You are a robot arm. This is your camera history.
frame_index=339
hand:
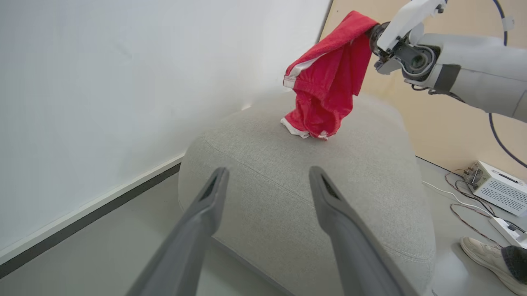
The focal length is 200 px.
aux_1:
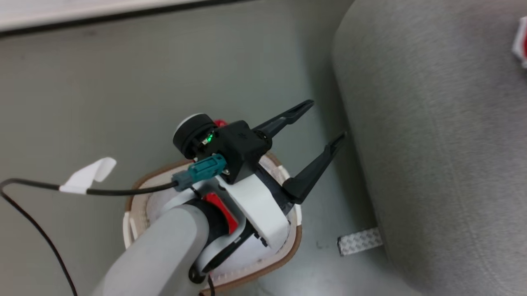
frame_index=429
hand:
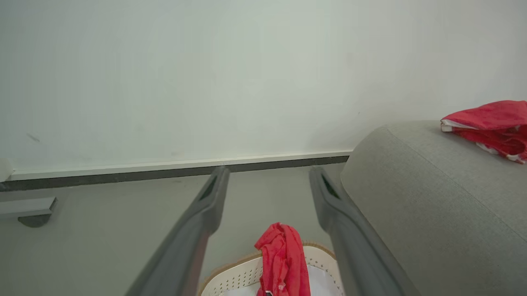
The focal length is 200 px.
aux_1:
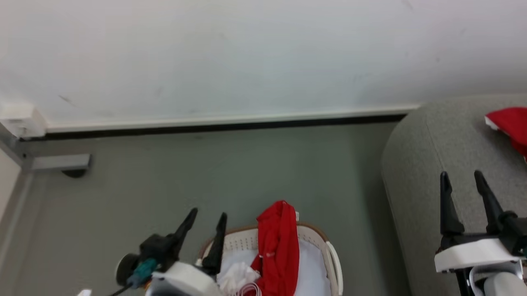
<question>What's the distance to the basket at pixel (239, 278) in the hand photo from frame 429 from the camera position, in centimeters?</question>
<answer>About 40.7 centimeters.</answer>
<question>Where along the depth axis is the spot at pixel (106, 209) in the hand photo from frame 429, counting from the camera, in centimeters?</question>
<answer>About 58.4 centimeters from the camera.</answer>
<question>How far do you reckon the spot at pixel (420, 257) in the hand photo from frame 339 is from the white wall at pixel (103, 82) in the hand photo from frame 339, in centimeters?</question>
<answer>Estimated: 69.9 centimeters.</answer>
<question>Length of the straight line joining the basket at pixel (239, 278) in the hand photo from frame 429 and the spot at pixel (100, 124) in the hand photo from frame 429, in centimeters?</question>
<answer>~54.3 centimeters</answer>
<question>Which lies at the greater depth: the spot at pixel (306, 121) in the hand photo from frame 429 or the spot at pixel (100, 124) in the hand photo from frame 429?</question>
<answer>The spot at pixel (306, 121) in the hand photo from frame 429 lies farther out.</answer>
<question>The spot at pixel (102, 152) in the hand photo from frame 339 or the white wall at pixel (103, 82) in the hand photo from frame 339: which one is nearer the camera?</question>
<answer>Looks like the white wall at pixel (103, 82) in the hand photo from frame 339.</answer>
